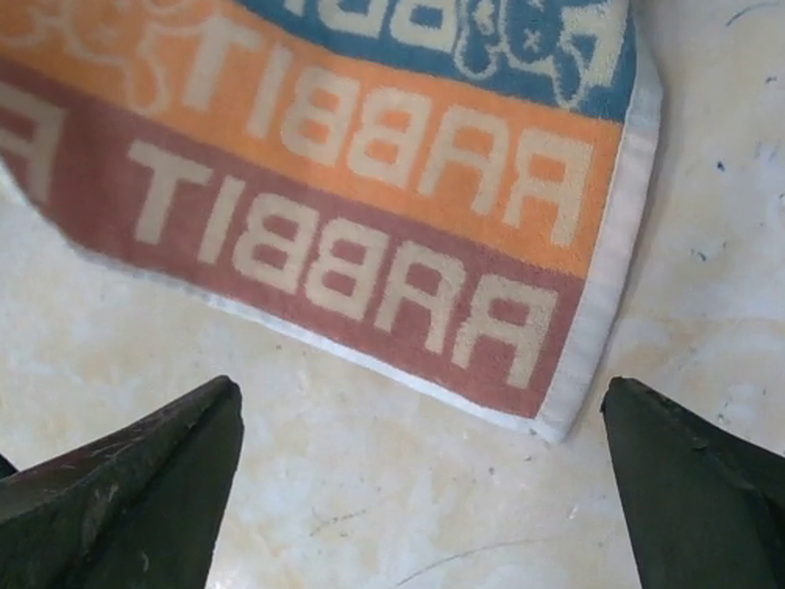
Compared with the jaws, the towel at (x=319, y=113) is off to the left.
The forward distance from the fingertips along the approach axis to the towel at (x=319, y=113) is 191 millimeters.
